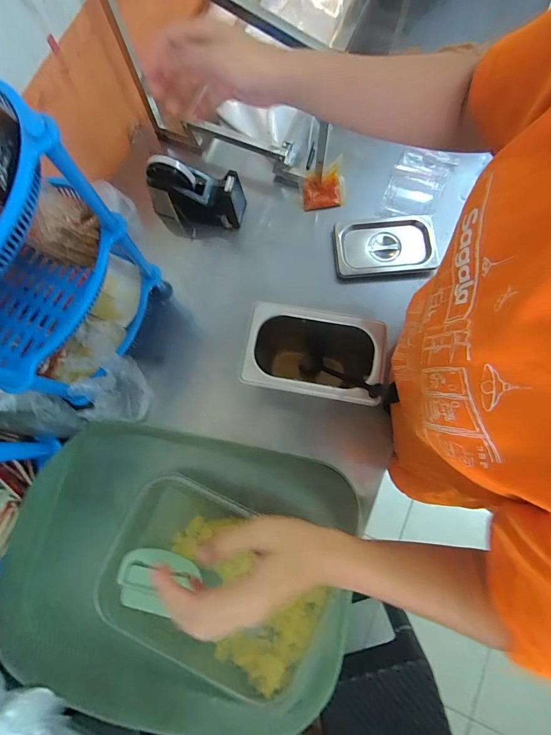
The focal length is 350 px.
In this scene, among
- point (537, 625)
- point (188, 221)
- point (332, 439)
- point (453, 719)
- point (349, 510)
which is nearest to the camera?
point (537, 625)

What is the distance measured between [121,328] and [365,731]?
3.277 ft

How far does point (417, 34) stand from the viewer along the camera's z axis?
866mm

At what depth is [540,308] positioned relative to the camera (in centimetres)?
20.6

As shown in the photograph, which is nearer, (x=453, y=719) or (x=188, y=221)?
(x=188, y=221)

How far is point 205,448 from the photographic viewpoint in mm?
552

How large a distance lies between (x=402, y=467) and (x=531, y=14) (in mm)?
1164

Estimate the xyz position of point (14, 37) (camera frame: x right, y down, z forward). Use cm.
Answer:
(-32.2, -40.6, 42.8)

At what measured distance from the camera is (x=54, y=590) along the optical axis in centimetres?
45.6

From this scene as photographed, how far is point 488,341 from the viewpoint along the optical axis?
0.238 metres

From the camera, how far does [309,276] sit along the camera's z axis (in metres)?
0.896

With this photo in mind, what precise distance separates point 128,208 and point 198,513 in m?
0.534

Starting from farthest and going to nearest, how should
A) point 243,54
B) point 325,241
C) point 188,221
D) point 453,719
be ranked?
point 453,719 > point 325,241 > point 188,221 > point 243,54

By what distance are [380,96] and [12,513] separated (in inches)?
27.69

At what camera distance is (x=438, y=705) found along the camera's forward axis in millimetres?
793

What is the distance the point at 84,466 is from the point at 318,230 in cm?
67.6

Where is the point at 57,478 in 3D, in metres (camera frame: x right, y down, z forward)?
(-0.300, 0.152, 0.480)

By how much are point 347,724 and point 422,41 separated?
1628 millimetres

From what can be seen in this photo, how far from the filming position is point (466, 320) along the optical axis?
0.268 meters

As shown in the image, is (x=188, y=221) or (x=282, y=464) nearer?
(x=282, y=464)

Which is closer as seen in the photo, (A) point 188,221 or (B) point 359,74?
(B) point 359,74

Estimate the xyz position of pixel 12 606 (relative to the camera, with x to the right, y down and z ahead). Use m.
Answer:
(-0.315, 0.286, 0.416)

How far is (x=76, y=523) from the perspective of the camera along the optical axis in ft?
1.585
